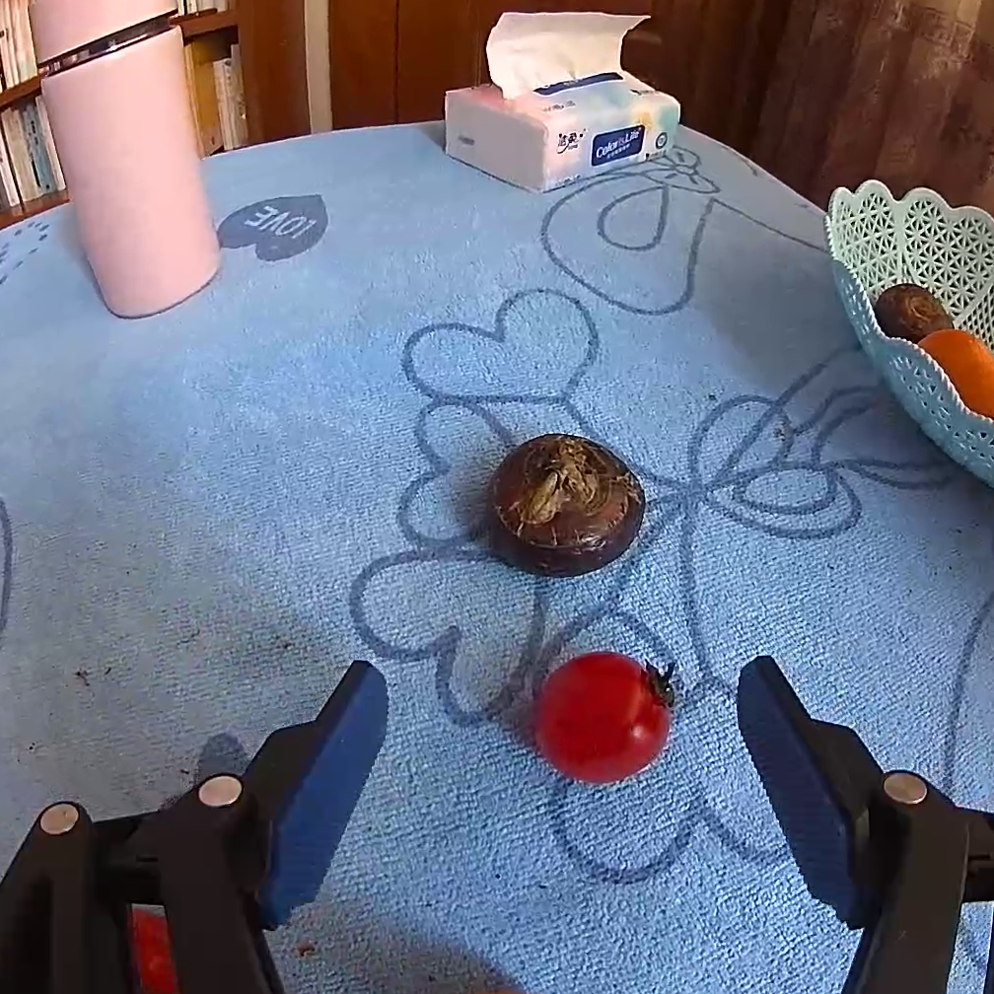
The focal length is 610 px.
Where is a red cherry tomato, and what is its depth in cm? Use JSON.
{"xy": [602, 717], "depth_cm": 11.9}
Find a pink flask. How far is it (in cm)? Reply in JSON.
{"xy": [124, 145], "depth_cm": 16.0}
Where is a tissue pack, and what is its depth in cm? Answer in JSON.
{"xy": [563, 120], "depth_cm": 28.3}
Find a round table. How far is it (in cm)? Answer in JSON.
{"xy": [193, 470], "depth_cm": 16.9}
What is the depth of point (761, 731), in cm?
9.9
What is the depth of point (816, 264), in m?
0.29
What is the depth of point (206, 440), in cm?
17.7
